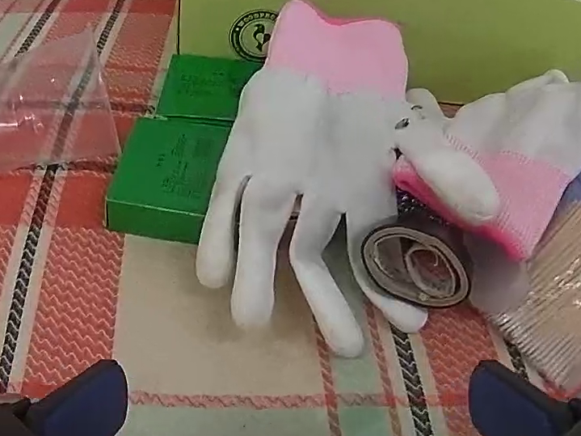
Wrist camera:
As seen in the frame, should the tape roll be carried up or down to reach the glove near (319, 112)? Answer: up
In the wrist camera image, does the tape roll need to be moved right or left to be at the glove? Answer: left
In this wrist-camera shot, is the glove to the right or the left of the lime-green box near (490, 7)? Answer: left
